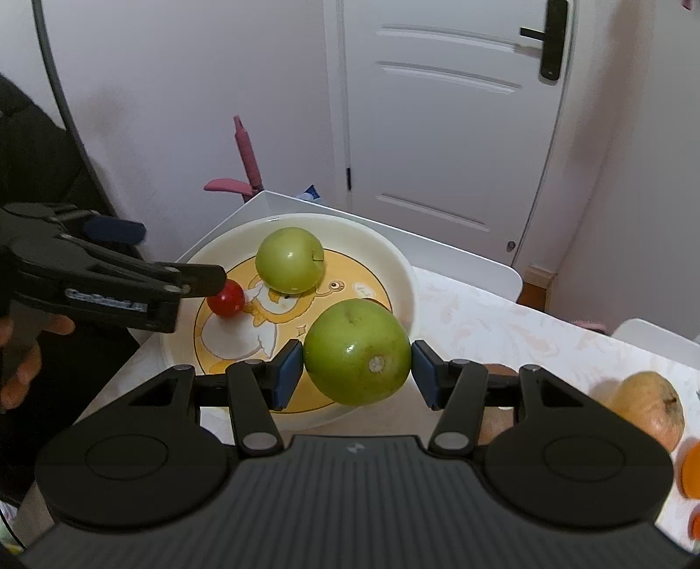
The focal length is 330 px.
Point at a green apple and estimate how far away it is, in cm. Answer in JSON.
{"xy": [355, 346], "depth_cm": 12.1}
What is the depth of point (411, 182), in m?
1.247
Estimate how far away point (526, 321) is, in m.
0.249
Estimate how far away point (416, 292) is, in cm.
23.7
